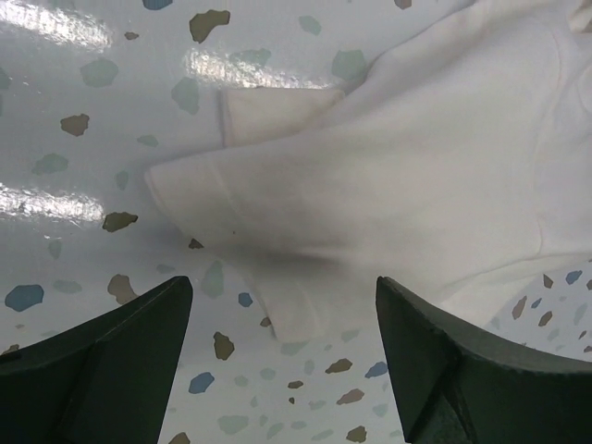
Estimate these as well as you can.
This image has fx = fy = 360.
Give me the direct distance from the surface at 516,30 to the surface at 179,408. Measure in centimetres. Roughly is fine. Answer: 27 cm.
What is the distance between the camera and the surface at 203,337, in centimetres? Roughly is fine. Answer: 20 cm.
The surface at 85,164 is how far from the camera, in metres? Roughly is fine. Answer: 0.15 m.
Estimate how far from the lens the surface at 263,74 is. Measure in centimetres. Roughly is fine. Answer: 17 cm.
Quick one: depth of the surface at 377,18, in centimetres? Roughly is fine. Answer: 18 cm.
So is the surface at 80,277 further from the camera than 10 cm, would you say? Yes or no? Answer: Yes.
